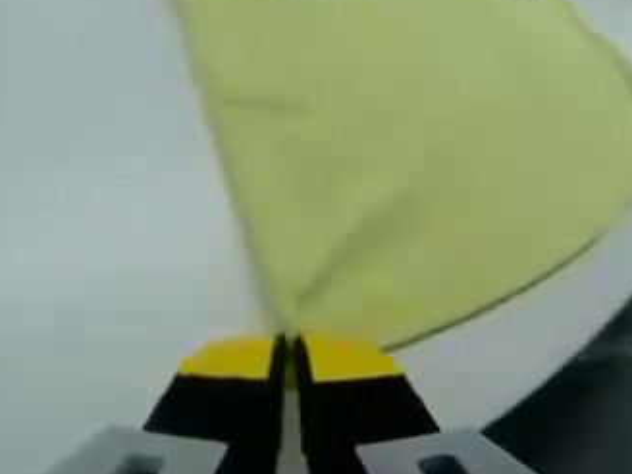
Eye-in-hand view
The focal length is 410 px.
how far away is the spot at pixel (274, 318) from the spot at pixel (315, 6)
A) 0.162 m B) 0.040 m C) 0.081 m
A

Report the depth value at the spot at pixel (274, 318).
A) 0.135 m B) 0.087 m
A

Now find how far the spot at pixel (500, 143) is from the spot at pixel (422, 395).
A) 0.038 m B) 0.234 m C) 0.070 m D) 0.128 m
D

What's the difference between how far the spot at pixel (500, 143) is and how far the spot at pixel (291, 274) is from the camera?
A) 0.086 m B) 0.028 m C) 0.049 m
C

